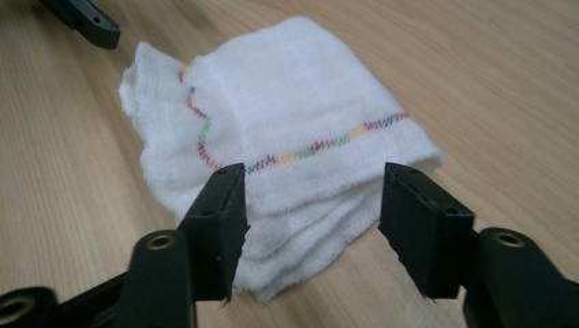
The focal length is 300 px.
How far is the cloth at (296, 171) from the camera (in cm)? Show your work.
Real size: about 14.1 cm
Edges: (194, 59), (354, 236)
Apparent size = sqrt((354 - 194)^2 + (236 - 59)^2) = 239 px
Distance from the camera = focal length * real size / apparent size = 300 * 14.1 / 239 = 17.7 cm
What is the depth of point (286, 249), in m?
0.147
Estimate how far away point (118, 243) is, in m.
0.149
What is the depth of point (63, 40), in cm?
23.3
